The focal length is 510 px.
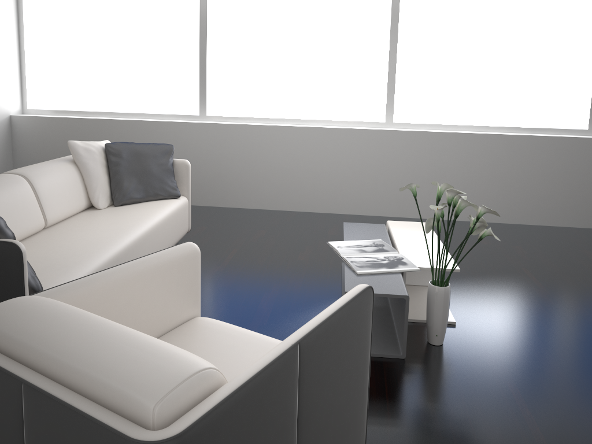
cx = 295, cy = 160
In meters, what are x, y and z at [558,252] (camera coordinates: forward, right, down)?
(4.10, 2.11, 0.74)

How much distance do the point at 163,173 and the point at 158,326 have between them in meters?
2.23

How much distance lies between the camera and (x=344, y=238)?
3.22 meters

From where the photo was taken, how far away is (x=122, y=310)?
163cm

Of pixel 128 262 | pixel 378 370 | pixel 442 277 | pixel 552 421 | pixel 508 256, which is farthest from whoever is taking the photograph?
pixel 508 256

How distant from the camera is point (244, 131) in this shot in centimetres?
516

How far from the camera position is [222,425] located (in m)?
0.96

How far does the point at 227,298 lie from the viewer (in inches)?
119

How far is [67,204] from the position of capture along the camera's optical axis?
10.8 feet

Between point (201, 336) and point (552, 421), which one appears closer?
point (201, 336)

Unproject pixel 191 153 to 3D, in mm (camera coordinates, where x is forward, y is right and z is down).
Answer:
(5256, -1083, -77)

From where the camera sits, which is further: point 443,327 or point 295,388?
point 443,327

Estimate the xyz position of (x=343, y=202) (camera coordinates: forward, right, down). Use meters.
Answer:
(5.13, 0.48, 0.42)

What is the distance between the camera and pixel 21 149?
18.0 ft

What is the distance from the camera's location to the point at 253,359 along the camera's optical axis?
164cm

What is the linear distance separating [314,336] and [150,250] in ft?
7.11

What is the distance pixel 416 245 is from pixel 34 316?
93.1 inches

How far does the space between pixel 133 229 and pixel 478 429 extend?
2095 mm

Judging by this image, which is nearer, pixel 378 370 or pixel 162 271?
pixel 162 271

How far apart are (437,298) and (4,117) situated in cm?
486

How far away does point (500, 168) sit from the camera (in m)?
4.90

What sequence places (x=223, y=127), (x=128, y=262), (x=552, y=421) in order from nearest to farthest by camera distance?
(x=128, y=262) < (x=552, y=421) < (x=223, y=127)

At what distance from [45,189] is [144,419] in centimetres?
255
